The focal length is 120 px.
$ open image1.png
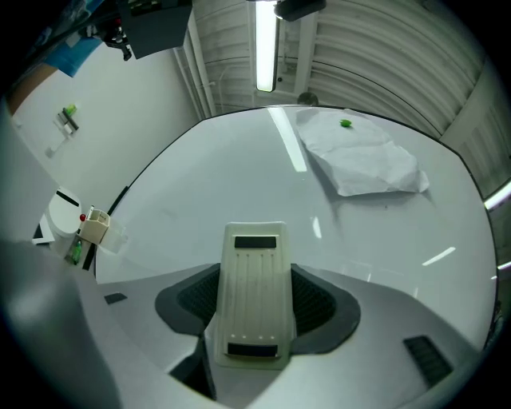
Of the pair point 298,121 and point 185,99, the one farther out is point 185,99.
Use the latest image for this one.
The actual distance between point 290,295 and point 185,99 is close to 2493 millimetres.
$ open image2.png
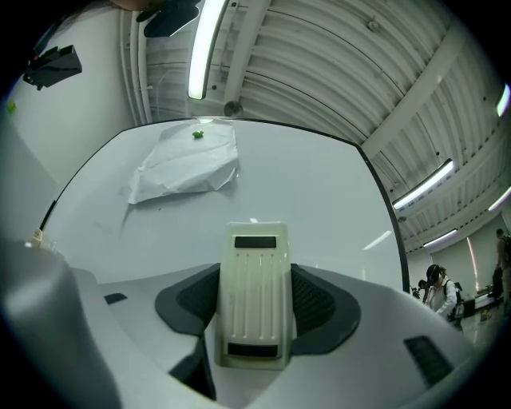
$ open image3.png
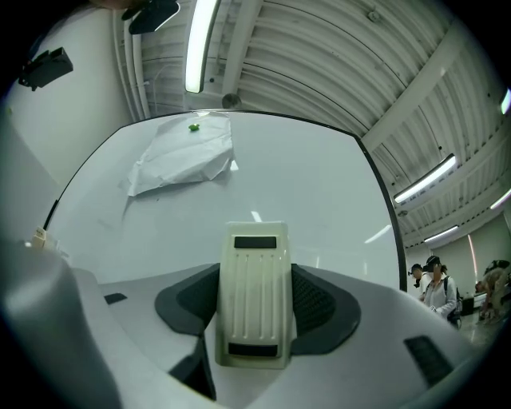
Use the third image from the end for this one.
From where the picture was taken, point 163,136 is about 1456 millimetres away.
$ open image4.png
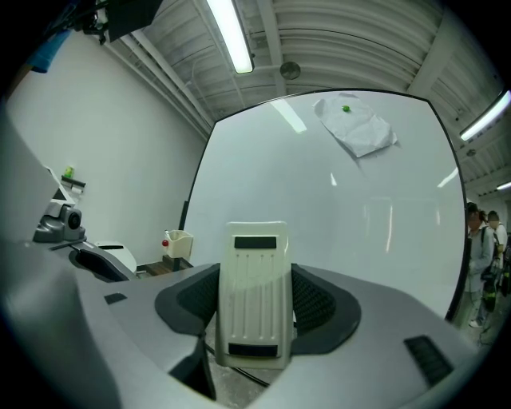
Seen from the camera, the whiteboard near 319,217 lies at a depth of 308 millimetres.
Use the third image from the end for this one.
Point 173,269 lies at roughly 104 millimetres from the camera.
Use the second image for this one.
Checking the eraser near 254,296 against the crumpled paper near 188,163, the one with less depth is the eraser.
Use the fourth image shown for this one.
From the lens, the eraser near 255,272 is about 79 millimetres away.
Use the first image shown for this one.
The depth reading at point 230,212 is 159 millimetres.
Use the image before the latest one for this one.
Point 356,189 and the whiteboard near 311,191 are 92 millimetres apart.
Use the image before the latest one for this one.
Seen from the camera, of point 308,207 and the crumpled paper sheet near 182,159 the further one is the crumpled paper sheet near 182,159.
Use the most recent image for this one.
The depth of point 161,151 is 1501 millimetres.
